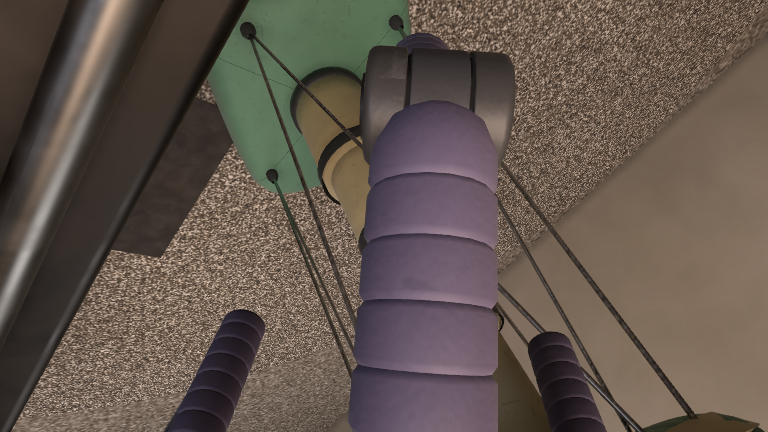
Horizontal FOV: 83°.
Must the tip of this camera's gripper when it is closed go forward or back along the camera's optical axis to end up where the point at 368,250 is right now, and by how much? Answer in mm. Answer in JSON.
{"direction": "back", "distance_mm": 87}

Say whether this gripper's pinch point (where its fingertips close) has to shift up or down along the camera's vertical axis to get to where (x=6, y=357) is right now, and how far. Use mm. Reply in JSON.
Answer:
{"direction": "down", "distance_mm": 94}

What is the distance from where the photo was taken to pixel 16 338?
32.5cm

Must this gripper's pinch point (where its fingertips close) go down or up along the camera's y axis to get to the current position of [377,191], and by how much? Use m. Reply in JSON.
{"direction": "up", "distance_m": 0.016}

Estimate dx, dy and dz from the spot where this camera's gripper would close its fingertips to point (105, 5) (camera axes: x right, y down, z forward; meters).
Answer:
(-0.122, -0.102, 0.053)

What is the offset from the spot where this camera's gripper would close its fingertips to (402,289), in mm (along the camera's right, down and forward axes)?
(-4, -8, -92)

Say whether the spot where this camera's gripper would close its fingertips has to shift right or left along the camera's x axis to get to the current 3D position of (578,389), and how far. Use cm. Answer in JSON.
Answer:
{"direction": "right", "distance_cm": 4.9}

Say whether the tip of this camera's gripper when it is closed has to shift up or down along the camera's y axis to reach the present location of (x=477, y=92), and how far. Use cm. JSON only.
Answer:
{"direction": "up", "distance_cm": 2.7}

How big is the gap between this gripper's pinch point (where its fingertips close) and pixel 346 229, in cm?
147.4

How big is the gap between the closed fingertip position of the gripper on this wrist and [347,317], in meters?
1.966

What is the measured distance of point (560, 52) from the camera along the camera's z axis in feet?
4.569

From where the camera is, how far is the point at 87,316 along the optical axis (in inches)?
55.62

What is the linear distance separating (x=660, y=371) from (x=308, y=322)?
1673mm

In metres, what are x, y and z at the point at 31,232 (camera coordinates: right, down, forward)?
(-0.195, 0.009, 0.242)

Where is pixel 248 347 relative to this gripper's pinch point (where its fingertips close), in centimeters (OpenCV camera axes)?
(-4.7, 2.6, 0.3)

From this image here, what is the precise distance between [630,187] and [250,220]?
1632 mm

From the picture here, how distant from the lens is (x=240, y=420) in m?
2.361

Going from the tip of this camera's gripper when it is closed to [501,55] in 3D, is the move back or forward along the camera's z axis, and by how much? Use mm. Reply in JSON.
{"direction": "back", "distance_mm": 82}

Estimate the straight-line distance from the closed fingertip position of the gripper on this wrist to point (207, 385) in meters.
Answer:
0.063

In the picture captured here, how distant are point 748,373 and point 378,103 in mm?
2039
